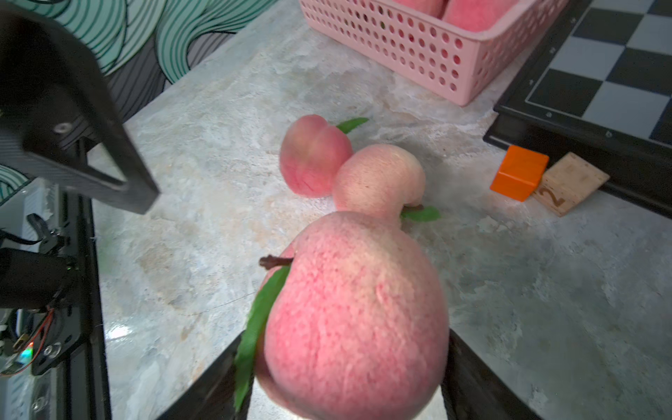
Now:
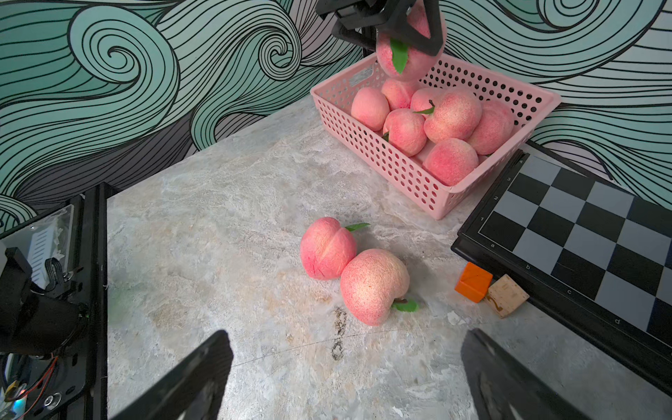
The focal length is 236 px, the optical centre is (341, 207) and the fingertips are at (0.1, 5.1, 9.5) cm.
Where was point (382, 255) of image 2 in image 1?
[383, 147]
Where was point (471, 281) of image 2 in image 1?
[516, 169]
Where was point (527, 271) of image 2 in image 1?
[607, 140]
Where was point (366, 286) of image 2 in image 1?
[363, 188]
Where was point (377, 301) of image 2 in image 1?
[378, 205]
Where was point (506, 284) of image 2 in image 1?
[571, 165]
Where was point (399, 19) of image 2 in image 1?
out of view
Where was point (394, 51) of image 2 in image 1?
out of view
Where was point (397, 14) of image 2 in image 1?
out of view
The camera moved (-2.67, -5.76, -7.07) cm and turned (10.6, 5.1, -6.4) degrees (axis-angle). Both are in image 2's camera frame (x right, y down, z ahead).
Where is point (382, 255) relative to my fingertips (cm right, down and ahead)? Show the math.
Match in image 1: (383, 147)
Lens distortion: small, but non-square pixels can throw off triangulation
Depth ≈ 27.2 cm
Right of the camera ≈ 4.6 cm
Down from the camera ≈ 5.1 cm
Offset = (right, down, depth) - fingertips = (4.6, 5.1, 27.2) - (0.1, 5.1, 9.5) = (4.5, 0.0, 17.7) cm
Would the fingertips close on that exact spot? no
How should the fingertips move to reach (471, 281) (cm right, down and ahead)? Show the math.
Match in image 1: (516, 169)
Lens distortion: small, but non-square pixels can throw off triangulation
Depth ≈ 27.8 cm
Right of the camera ≈ 15.2 cm
Down from the camera ≈ 8.1 cm
Offset = (right, down, depth) - fingertips = (15.2, 8.1, 27.8) - (0.1, 5.1, 9.5) = (15.1, 3.0, 18.3) cm
Would the fingertips close on that exact spot? no
